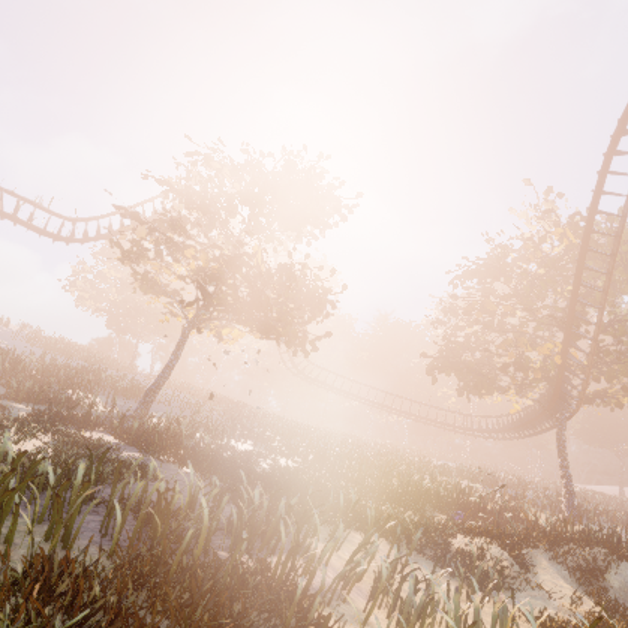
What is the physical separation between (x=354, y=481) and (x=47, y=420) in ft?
44.9

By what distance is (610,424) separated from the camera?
60.7 m

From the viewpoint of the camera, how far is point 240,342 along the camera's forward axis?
76.8 metres

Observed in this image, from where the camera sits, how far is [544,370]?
89.3 feet

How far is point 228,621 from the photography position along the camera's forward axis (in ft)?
15.2

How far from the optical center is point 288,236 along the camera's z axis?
27996 millimetres

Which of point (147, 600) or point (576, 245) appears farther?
point (576, 245)

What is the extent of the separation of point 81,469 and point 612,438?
72.4 m

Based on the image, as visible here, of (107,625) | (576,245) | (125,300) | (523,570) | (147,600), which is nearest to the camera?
(107,625)

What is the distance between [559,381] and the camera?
2651cm

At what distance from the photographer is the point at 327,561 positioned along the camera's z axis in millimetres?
9173

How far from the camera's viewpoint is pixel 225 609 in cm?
486

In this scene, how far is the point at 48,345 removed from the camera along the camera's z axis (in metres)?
45.7

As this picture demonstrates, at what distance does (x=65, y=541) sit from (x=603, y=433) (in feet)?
242

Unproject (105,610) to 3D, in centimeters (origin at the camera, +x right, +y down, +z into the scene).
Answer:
(-197, 284, 465)

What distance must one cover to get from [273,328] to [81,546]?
55.7 ft

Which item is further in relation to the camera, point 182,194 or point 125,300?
point 125,300

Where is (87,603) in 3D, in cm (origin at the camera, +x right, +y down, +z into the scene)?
(-192, 248, 418)

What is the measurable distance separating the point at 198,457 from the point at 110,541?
10.3 meters

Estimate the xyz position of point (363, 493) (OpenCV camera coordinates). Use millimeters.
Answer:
(2149, 7640, 19973)

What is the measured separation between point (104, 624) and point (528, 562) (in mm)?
12672

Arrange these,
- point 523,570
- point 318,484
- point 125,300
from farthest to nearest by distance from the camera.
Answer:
point 125,300 > point 318,484 > point 523,570

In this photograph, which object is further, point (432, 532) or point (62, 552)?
point (432, 532)
